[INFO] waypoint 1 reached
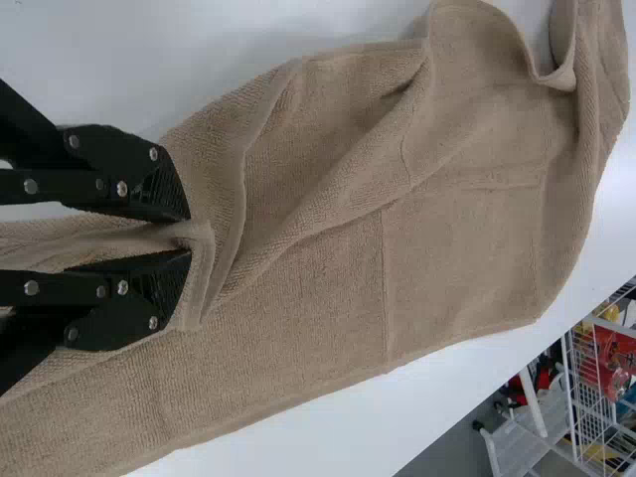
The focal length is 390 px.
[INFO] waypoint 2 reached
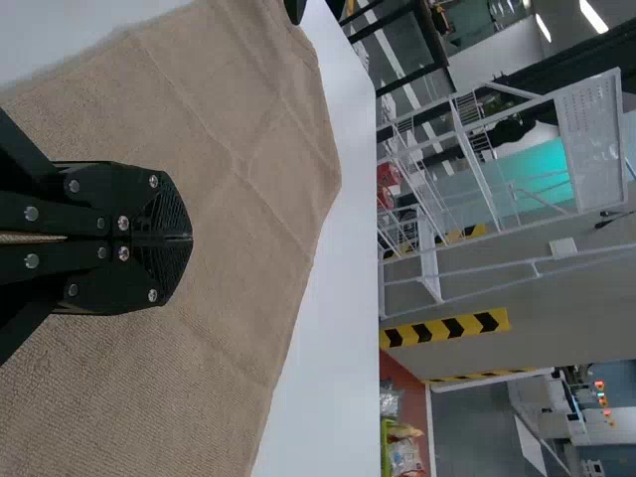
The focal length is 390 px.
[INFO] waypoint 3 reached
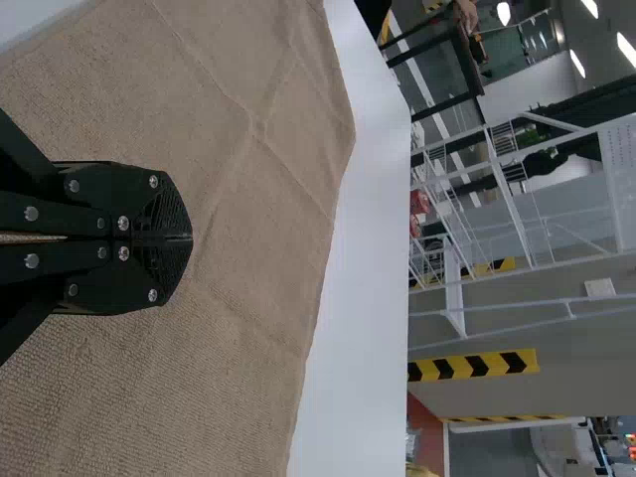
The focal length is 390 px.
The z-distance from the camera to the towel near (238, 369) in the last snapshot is 312 mm.
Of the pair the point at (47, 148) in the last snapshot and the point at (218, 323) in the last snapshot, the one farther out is the point at (218, 323) in the last snapshot.
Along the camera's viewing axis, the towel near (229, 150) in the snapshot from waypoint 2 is 448 mm out.
